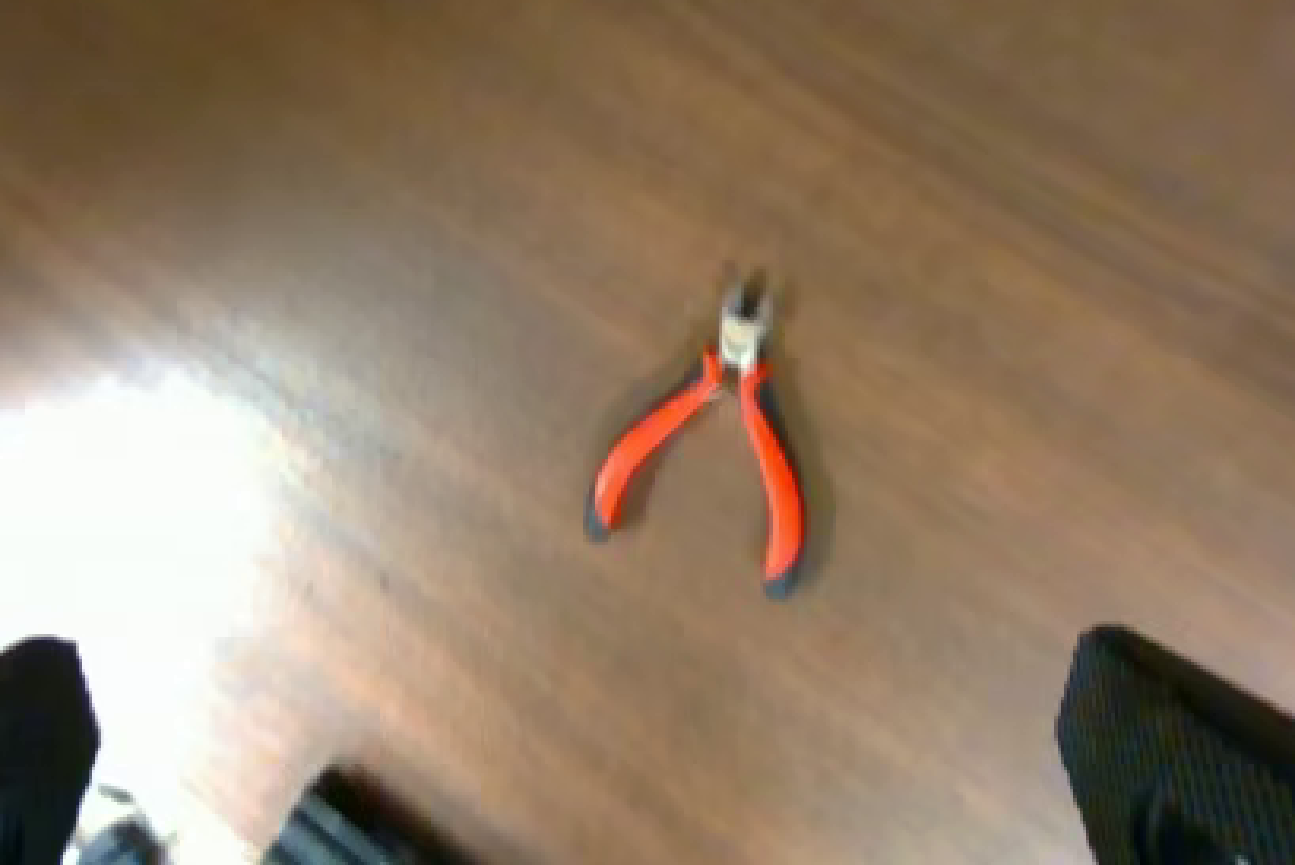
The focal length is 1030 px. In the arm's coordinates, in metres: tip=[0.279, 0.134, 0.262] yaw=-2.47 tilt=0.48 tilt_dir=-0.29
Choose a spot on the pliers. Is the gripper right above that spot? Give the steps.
Pliers: pixel (732, 356)
Where the gripper would land: (807, 374)
Error right in the picture ≈ -0.023 m
Error up in the picture ≈ 0.006 m
Picture right, in the arm's axes = (cos(yaw), sin(yaw)) = (cos(-2.47), sin(-2.47)) = (-0.783, -0.622)
Picture up, in the arm's axes = (-sin(yaw), cos(yaw)) = (0.622, -0.783)
Move = error right * picture right + error up * picture up = -0.023 * (-0.783, -0.622) + 0.006 * (0.622, -0.783) = (0.022, 0.010) m
Goal = tip + move = (0.279, 0.134) + (0.022, 0.010) = (0.301, 0.144) m
Length of the move = sqrt(0.022^2 + 0.010^2) = 0.024 m
Lined up (within 0.02 m)? 0.024 >= 0.02, so no
